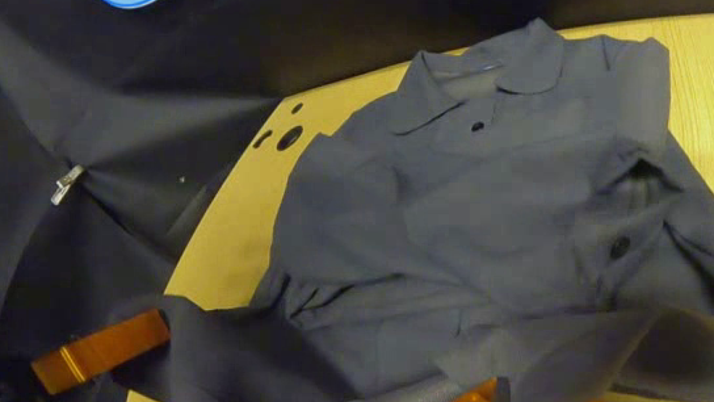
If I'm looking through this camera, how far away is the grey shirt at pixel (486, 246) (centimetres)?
Approximately 27.0 centimetres
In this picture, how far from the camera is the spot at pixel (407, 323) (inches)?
Approximately 11.6 inches
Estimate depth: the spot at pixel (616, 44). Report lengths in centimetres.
Approximately 34.3 centimetres
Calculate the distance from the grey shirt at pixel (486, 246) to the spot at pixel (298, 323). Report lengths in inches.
Approximately 7.5 inches
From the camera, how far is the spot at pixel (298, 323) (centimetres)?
Approximately 36.1 centimetres
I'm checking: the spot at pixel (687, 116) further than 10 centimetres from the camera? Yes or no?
Yes
